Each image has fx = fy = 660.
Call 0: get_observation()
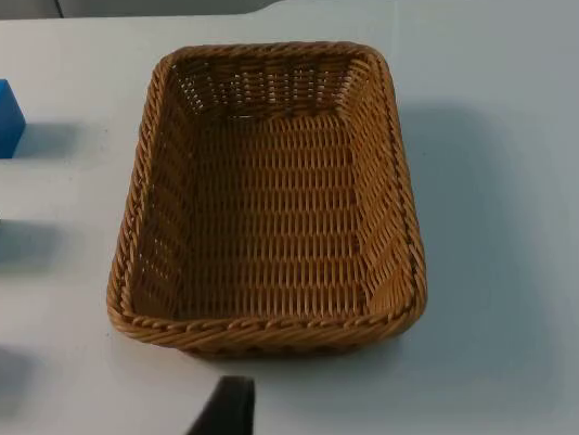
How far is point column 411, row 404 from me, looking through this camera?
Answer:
around 42.3 cm
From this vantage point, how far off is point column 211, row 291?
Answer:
around 48.5 cm
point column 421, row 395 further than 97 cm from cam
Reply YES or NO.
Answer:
NO
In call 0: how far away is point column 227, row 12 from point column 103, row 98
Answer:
around 25.5 cm
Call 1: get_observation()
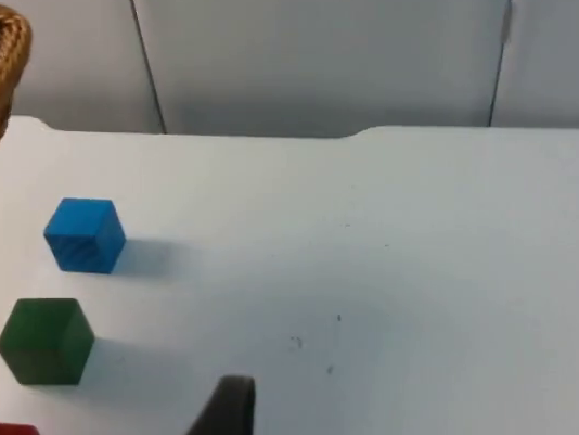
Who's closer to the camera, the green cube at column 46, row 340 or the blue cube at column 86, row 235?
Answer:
the green cube
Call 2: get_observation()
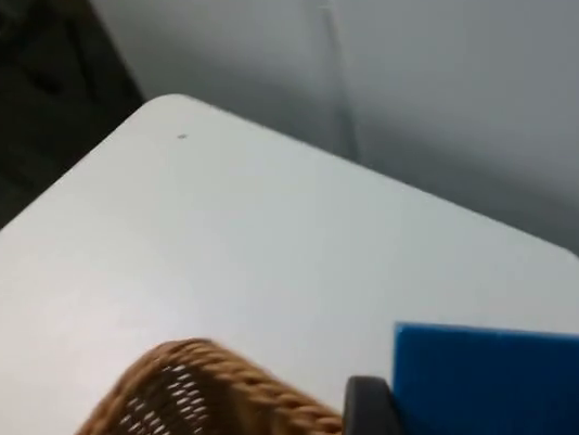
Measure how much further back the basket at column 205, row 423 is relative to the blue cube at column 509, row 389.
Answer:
around 30.3 cm
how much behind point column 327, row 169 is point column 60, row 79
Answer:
around 153.4 cm
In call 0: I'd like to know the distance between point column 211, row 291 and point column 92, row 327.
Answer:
around 8.8 cm
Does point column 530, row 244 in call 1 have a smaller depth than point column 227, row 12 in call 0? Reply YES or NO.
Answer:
YES
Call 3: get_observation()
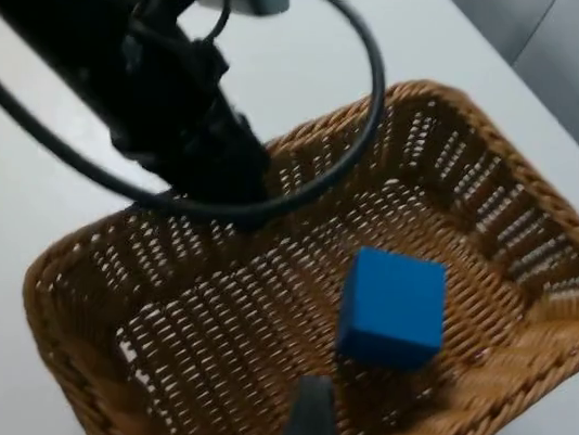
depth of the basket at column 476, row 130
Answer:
around 43.8 cm
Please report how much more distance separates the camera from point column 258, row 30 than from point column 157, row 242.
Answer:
around 28.3 cm
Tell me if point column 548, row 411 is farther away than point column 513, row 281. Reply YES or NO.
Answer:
YES
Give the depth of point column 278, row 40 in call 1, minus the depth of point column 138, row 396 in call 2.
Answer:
41.1 cm
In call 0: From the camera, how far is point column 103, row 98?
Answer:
around 65.9 cm
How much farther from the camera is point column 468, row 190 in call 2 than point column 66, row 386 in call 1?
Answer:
14.2 cm
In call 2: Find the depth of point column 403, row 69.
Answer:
around 60.3 cm
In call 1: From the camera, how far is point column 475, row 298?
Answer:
around 56.7 cm
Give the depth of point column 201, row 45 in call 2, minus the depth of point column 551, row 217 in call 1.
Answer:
15.6 cm
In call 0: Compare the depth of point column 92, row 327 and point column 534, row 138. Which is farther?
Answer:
point column 534, row 138
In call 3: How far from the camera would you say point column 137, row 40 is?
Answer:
around 28.7 cm
